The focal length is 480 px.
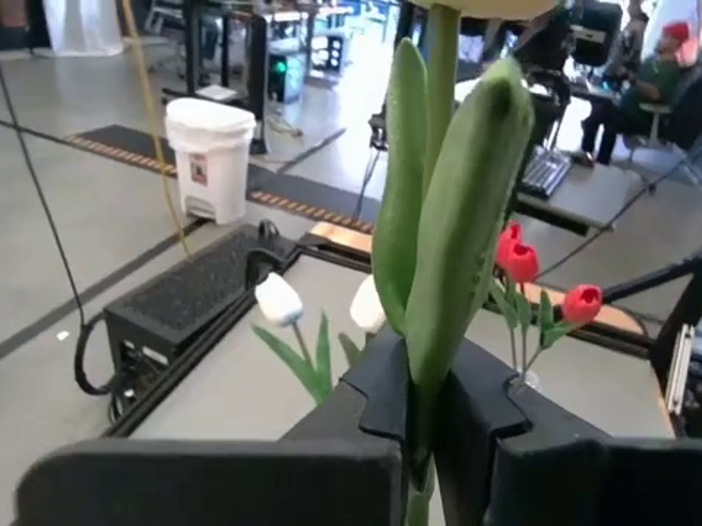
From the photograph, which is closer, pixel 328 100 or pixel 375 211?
pixel 375 211

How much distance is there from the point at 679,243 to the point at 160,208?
3567 mm

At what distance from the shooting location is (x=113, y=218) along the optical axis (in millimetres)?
2617

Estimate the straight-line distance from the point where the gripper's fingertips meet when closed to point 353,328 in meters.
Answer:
0.715

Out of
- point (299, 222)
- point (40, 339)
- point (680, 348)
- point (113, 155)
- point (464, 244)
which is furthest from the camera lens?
point (113, 155)

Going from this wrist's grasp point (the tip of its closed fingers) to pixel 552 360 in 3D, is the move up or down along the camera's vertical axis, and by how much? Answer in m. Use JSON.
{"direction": "down", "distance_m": 0.149}

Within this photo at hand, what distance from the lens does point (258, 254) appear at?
932 millimetres

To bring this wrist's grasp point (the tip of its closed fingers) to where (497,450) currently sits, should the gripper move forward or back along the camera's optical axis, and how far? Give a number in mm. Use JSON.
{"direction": "back", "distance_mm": 52}

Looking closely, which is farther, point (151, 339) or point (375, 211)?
point (375, 211)

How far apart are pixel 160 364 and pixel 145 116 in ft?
11.100

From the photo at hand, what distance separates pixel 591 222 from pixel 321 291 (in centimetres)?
78.7

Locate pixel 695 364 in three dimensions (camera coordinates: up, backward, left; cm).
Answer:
(-18.7, -83.8, -63.4)

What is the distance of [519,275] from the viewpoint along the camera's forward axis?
0.477m

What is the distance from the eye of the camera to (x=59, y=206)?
2.641 m

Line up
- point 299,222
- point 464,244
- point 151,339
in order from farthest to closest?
1. point 299,222
2. point 151,339
3. point 464,244

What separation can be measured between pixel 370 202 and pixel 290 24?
2.691m

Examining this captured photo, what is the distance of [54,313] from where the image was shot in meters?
1.935

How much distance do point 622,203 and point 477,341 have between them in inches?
33.28

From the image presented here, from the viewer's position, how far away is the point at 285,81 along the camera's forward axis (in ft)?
15.479

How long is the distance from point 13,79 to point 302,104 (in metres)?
2.555

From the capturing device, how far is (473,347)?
8.8 cm

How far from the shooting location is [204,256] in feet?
4.720

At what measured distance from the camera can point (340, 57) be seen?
5.453 metres

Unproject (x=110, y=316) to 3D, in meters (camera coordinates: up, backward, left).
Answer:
(-0.133, -1.196, 0.598)

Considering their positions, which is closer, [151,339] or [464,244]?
[464,244]

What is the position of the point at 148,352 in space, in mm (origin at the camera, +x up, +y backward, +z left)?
(-223, -1190, 502)

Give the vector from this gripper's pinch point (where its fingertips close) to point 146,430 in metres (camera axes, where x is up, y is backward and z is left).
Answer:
(-0.190, -0.490, 0.270)
